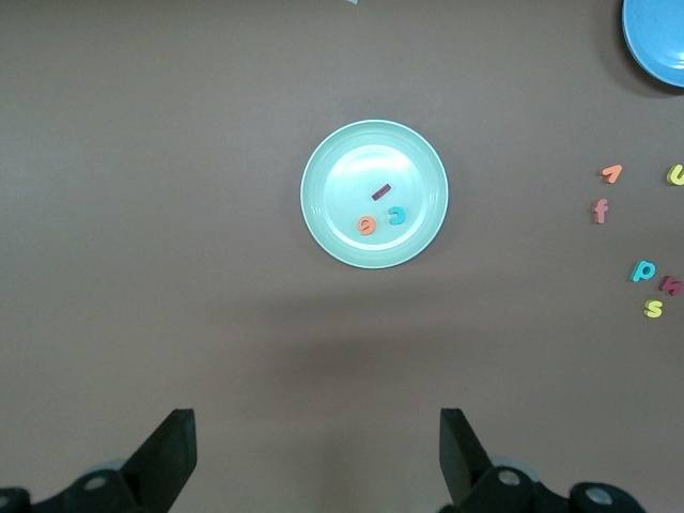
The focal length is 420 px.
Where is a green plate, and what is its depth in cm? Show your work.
Position in the image: (369, 155)
Opposite edges: (300, 193), (447, 193)
Size in the image = 447 - 300 = 147 px
Physical size ≈ 19.6 cm
Distance = focal length * physical size / size in the image = 420 * 19.6 / 147 = 56.0 cm
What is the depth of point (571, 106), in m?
0.555
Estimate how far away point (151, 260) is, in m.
0.602
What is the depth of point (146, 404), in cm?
63.4
